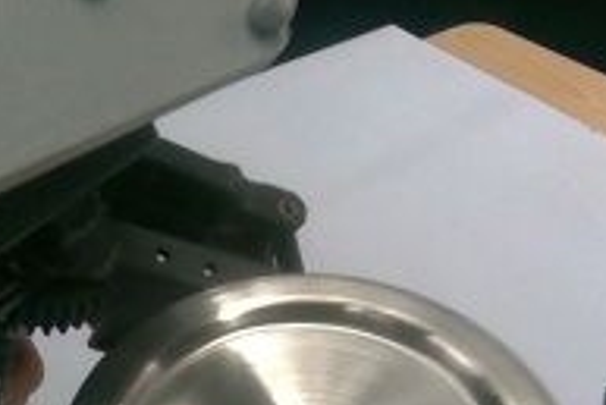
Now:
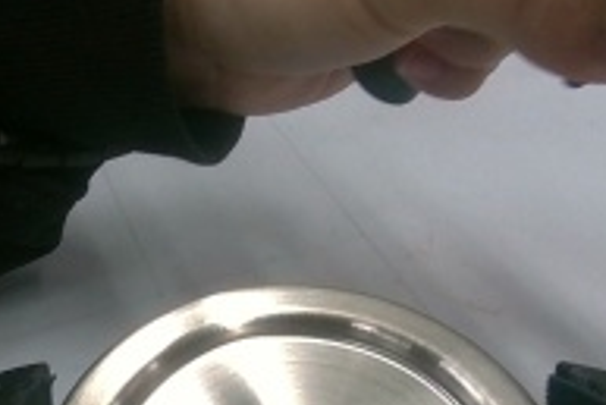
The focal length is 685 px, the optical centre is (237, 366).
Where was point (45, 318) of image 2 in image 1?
out of view
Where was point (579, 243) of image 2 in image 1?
hidden
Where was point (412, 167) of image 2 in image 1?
hidden
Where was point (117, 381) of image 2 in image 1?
moved
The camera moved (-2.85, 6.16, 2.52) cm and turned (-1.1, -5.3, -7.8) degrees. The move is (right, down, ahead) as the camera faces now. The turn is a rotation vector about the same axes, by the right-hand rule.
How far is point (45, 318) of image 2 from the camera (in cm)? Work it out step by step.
Match in image 1: out of view, so can't triangulate
Depth by eye ≈ 27.0 cm
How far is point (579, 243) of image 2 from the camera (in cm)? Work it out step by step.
Match in image 1: hidden, so can't triangulate
Depth by eye ≈ 28.4 cm
